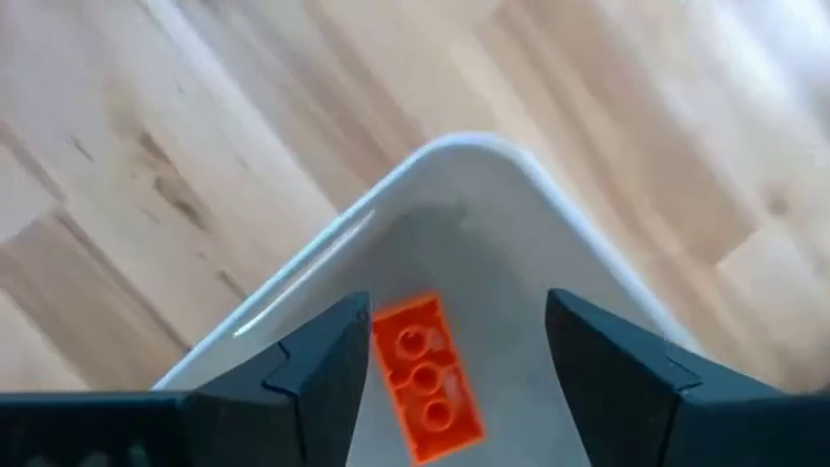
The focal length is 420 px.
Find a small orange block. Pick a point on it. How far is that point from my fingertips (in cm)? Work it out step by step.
Where the fingertips would meet: at (463, 307), depth: about 10.9 cm
Small orange block: at (442, 426), depth: about 17.7 cm
Ahead = object depth - fingertip depth = 17.7 - 10.9 = 6.8 cm
Right of the fingertips: about -0.2 cm
Down from the fingertips: about 6.2 cm
Total distance = sqrt(ahead^2 + right^2 + down^2) = sqrt(6.8^2 + (-0.2)^2 + 6.2^2) = 9.2 cm
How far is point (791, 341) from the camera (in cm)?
21.9
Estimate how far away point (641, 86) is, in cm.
21.5
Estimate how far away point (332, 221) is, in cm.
19.6
